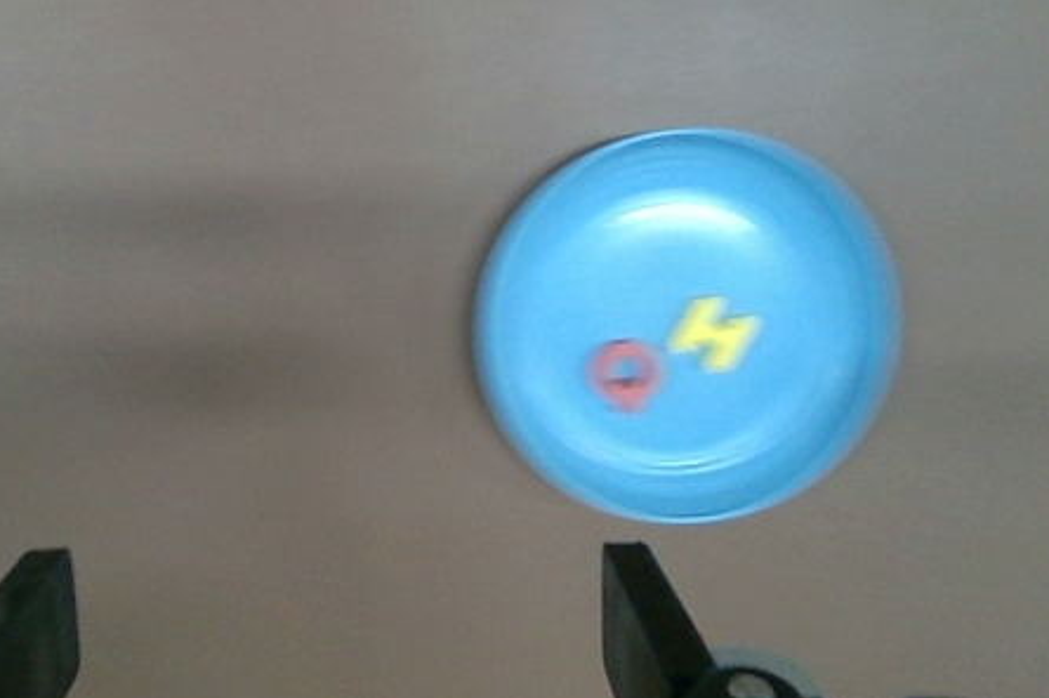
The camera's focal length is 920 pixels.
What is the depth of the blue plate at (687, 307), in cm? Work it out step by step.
Actual size: about 20.3 cm
Edges: (477, 325), (899, 325)
Size in pixels = 899 - 477 = 422 px
Distance from the camera = focal length * actual size / size in pixels = 920 * 20.3 / 422 = 44.3 cm
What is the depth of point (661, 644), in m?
0.116
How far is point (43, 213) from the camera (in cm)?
48.0
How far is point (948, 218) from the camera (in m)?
0.456
